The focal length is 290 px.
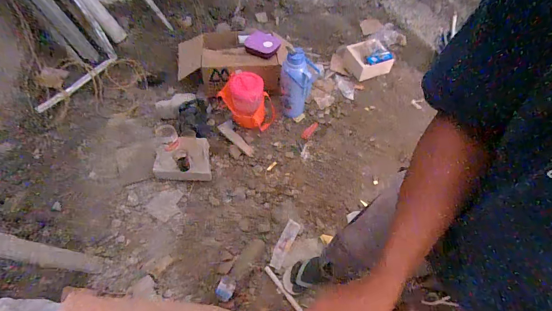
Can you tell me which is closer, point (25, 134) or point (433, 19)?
point (25, 134)

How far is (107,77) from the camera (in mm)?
1474

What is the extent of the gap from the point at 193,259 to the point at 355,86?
111.0 cm

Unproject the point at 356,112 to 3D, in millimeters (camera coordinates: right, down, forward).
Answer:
(394, -212, 1435)

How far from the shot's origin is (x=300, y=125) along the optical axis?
1.398 meters

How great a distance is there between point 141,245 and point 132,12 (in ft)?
4.702

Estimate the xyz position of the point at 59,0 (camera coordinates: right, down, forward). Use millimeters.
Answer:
(-934, -666, 1257)

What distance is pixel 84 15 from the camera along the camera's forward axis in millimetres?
1348

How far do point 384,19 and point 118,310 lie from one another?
73.62 inches

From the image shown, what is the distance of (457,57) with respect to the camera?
12.07 inches

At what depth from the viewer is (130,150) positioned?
49.86 inches

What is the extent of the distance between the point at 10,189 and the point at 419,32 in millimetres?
2026

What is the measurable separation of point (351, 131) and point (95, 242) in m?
1.159

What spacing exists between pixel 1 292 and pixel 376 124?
5.089ft

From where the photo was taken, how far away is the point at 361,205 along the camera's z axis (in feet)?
4.023

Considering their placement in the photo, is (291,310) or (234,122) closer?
(291,310)

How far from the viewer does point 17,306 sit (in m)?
0.954

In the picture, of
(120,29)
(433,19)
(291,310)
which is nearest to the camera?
(291,310)

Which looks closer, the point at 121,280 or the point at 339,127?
the point at 121,280

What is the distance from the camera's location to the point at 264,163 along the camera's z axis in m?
1.319

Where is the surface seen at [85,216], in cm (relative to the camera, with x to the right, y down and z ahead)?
(-74.4, 23.7, 113.9)

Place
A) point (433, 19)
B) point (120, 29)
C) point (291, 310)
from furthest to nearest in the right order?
point (433, 19), point (120, 29), point (291, 310)

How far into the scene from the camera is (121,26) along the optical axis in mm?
1482
